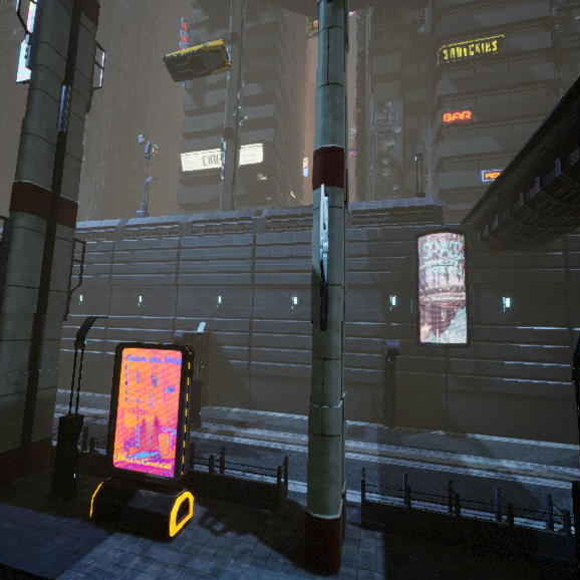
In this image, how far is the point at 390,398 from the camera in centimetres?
1842

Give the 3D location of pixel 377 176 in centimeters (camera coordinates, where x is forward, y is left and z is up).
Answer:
(3221, -869, 1137)

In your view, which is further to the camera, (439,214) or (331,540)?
(439,214)

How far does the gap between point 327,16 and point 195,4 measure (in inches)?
1801

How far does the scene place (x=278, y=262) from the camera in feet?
71.4

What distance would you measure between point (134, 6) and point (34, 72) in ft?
205

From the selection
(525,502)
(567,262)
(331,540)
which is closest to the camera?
(331,540)

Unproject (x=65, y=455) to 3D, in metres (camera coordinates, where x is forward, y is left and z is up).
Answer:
(9.61, 6.85, -5.03)

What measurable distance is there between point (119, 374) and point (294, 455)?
27.5 feet

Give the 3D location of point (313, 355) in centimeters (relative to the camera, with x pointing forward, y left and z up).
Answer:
(803, -57, -163)

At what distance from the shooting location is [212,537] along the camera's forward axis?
8.35m

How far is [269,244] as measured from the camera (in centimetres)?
2213

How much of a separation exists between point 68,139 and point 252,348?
48.5 ft

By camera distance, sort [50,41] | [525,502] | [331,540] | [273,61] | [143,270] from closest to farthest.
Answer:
[331,540] → [525,502] → [50,41] → [143,270] → [273,61]

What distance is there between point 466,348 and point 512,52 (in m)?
28.2

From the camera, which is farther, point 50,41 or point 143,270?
point 143,270

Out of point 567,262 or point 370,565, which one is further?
point 567,262

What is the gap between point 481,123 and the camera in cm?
2916

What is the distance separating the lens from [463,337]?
1856 centimetres

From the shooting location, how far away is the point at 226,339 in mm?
22017

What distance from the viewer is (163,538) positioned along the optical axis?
26.6 ft

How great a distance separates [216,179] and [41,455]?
108 feet

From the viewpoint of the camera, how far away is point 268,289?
21.9 meters
